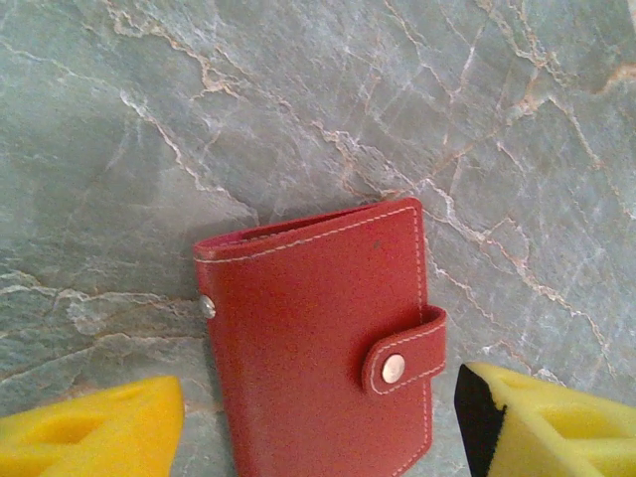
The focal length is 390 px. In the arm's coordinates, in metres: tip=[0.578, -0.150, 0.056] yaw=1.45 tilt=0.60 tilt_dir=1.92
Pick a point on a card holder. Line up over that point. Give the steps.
Card holder: at (318, 339)
Spot straight below the gripper: (284, 353)
Error right in the image ≈ 0.012 m
Error up in the image ≈ 0.001 m
Image right, in the arm's axes = (cos(yaw), sin(yaw)) = (cos(1.45), sin(1.45)) = (0.121, 0.993)
Image up, in the arm's axes = (-sin(yaw), cos(yaw)) = (-0.993, 0.121)
Move = error right × image right + error up × image up = 0.012 × (0.121, 0.993) + 0.001 × (-0.993, 0.121) = (0.000, 0.012) m
Goal = tip + move = (0.578, -0.150) + (0.000, 0.012) = (0.578, -0.138) m
Distance to move = √(0.000² + 0.012²) = 0.012 m
Lined up to begin with (within 0.02 m)? 0.012 < 0.02, so yes
